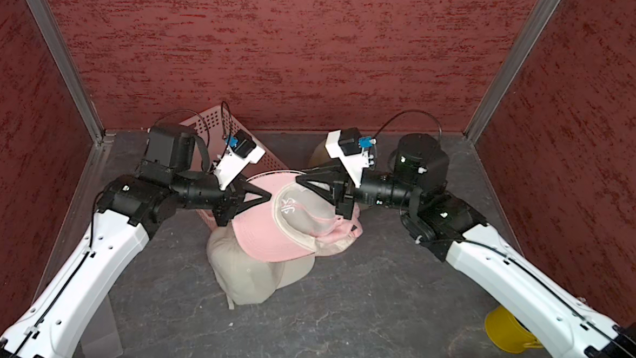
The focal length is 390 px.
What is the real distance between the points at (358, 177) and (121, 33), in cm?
74.9
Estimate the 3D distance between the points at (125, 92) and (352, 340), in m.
0.903
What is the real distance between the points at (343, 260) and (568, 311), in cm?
55.0
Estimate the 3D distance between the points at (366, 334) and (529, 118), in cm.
69.1
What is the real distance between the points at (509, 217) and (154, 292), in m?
0.973
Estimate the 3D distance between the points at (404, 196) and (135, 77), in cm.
84.4
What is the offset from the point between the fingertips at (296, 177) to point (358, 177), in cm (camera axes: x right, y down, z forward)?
9.2, -0.1, -6.2
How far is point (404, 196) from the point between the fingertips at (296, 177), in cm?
18.1
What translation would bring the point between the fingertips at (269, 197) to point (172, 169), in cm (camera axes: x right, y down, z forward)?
-13.5, -4.9, -14.2
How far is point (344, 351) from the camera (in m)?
0.829
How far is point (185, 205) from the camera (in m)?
0.599
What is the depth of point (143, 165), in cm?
56.0
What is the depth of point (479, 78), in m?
1.117
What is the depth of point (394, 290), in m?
0.919
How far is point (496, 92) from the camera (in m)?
1.121
